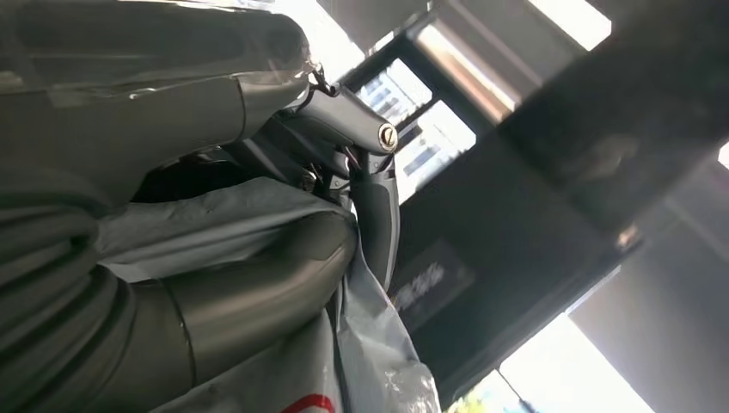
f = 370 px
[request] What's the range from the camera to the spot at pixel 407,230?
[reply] 13.5 in
